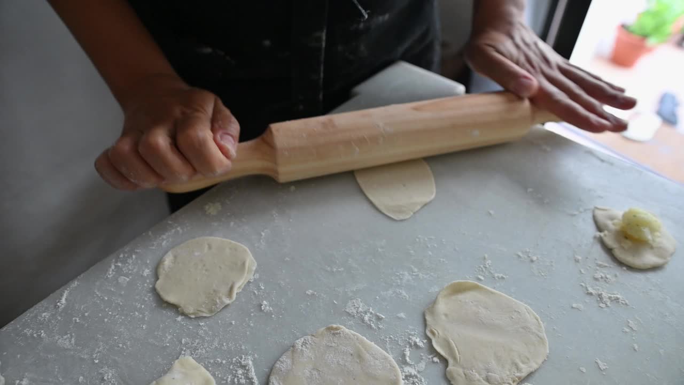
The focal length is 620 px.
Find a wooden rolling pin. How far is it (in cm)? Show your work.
Position in the image: (378, 136)
Edge pixels: (165, 185), (551, 114)
Span in pixels = sqrt((551 - 165)^2 + (185 - 114)^2) = 392 px
Physical span: about 32.4 cm
Distance = focal length * physical span / span in pixels = 620 * 32.4 / 392 = 51.2 cm
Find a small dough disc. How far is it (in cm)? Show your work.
Position in the image: (204, 275)
Edge pixels: (156, 290), (253, 258)
Span in pixels = sqrt((253 - 156)^2 + (290 - 258)^2) = 102 px
Physical span: about 7.3 cm
Distance = focal length * physical span / span in pixels = 620 * 7.3 / 102 = 44.4 cm
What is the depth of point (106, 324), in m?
0.415
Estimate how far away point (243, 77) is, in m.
0.558
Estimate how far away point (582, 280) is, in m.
0.449
